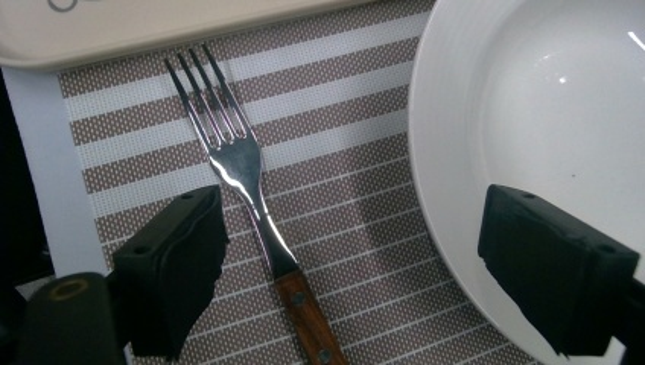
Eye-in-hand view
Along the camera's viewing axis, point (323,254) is 0.157 m out.
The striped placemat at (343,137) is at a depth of 0.162 m.
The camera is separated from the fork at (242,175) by 0.154 m.
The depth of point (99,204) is 0.148 m.
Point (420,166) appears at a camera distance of 0.128 m.
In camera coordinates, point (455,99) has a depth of 0.137 m.
